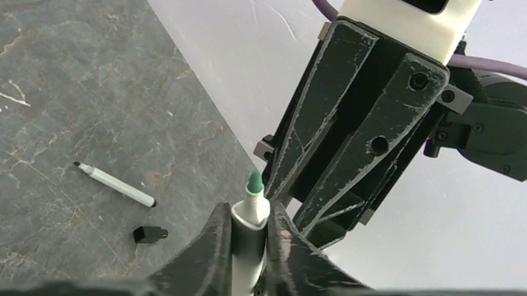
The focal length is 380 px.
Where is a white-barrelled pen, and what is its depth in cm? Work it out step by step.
Position in the image: (97, 175)
Edge pixels: (74, 163), (156, 205)
Size in the image = sqrt((156 - 74)^2 + (205 - 163)^2) = 92 px
Actual size: about 8.4 cm
Depth = focal length * actual size / size in the image = 380 * 8.4 / 92 = 34.7 cm
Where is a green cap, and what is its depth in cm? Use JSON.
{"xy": [256, 189], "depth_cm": 12.7}
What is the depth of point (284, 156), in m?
0.171
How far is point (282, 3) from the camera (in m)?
0.600
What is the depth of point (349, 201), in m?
0.196
